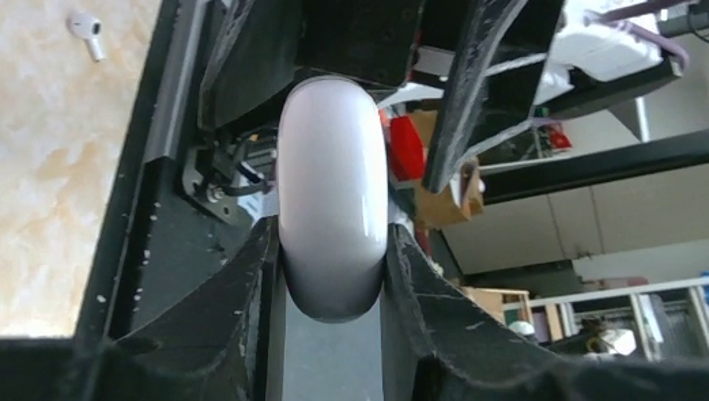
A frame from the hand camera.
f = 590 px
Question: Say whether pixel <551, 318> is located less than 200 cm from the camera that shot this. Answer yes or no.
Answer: no

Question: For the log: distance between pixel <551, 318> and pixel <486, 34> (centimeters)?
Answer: 376 cm

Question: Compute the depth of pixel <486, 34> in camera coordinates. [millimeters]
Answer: 147 mm

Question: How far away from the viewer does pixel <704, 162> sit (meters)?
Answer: 4.29 m

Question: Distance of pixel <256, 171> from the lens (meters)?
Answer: 0.50 m

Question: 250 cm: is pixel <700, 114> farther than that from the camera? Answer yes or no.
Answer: yes

